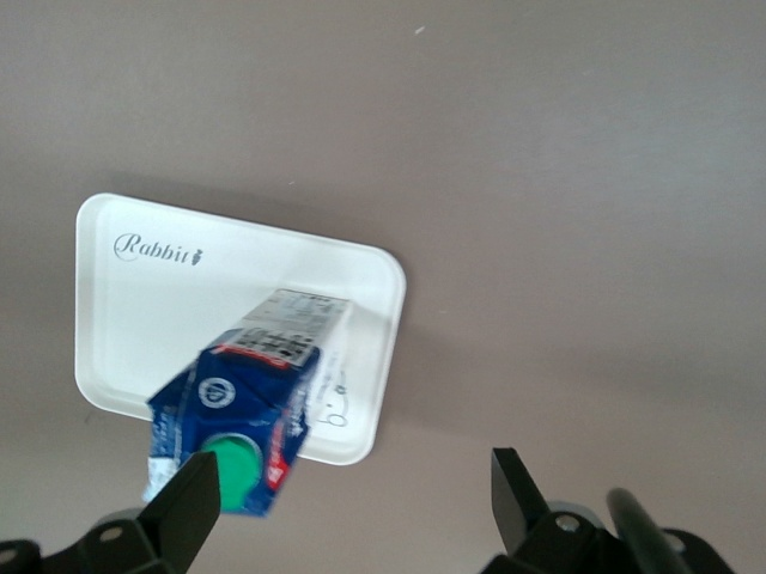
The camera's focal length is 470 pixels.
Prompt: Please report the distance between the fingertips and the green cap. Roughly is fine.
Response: 4 inches

